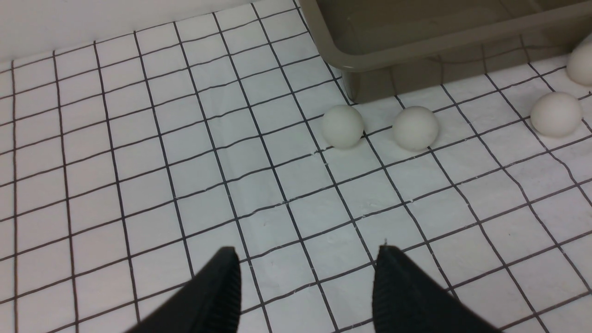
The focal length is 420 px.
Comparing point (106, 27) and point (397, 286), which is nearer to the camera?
point (397, 286)

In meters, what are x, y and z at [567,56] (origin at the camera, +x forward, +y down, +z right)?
(0.445, -0.123, 0.286)

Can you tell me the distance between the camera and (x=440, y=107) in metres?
0.423

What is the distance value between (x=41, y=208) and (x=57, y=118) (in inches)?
4.26

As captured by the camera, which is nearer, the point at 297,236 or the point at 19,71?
the point at 297,236

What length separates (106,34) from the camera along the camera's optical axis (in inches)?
19.82

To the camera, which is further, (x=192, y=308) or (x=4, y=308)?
(x=4, y=308)

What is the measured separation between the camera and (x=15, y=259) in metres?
0.366

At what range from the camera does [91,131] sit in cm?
43.5

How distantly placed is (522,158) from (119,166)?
382 millimetres

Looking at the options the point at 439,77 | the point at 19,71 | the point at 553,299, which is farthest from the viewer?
the point at 19,71

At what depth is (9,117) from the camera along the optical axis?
45.1 centimetres

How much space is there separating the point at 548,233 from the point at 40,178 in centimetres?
46.4

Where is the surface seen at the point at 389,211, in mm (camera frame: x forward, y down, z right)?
(367, 34, 80)

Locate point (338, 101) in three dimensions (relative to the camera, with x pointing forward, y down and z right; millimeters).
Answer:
(434, -73, 42)

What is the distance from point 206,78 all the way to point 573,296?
1.302ft

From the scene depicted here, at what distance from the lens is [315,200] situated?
377 mm

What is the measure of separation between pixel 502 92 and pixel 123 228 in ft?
1.280

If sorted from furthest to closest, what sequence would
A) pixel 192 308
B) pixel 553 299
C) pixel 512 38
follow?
pixel 512 38, pixel 553 299, pixel 192 308

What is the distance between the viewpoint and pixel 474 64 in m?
0.408

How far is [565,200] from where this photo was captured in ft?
1.191

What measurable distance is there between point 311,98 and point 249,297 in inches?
8.36

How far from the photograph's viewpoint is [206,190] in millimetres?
390
